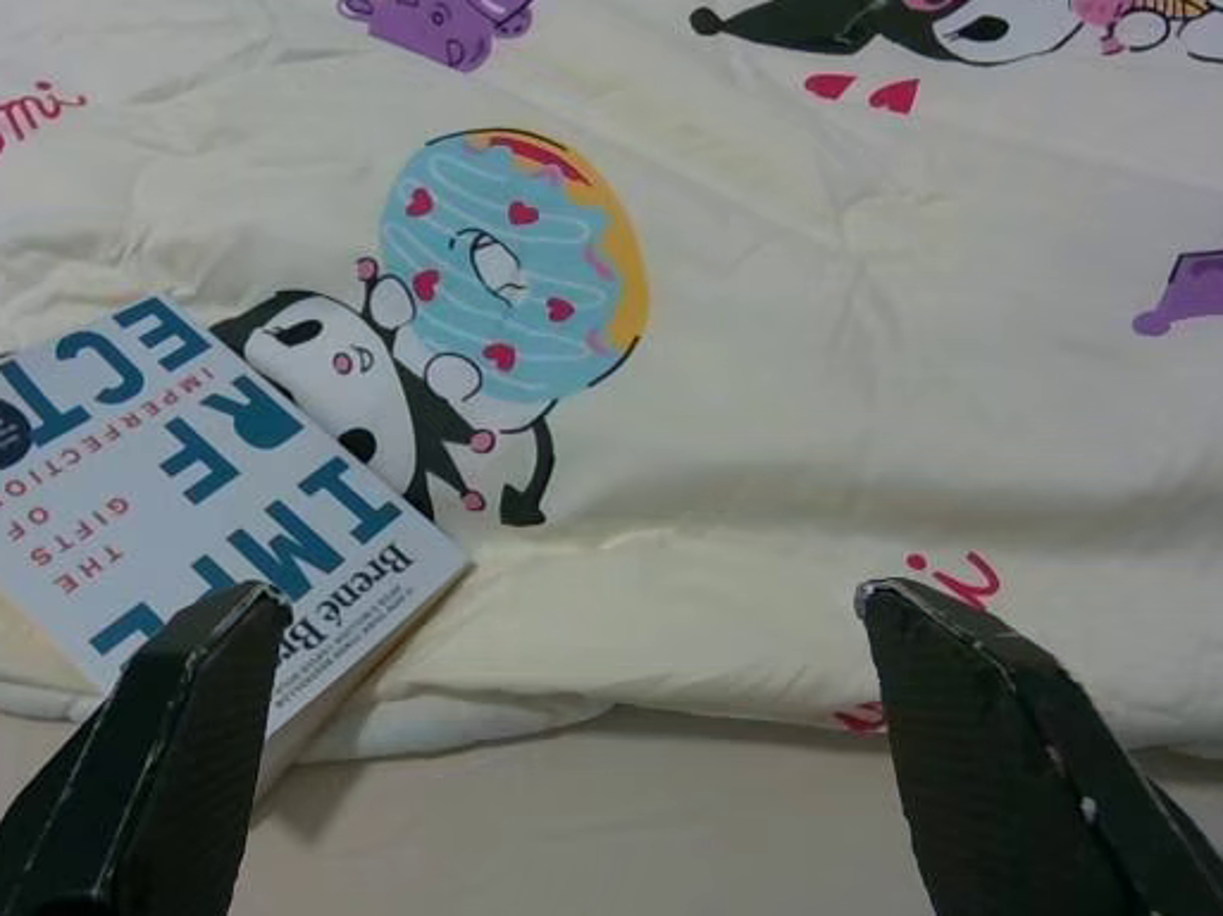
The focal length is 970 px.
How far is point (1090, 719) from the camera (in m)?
0.07
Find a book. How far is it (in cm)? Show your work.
Pixel: (156, 514)
Endpoints: (39, 624), (274, 390)
Apparent span = √((274 - 39)² + (624 - 390)²) = 332 px
True span ≈ 13.7 cm
Distance = focal length · true span / apparent span = 970 · 13.7 / 332 = 40.0 cm
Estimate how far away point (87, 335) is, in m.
0.41
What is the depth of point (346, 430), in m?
0.42
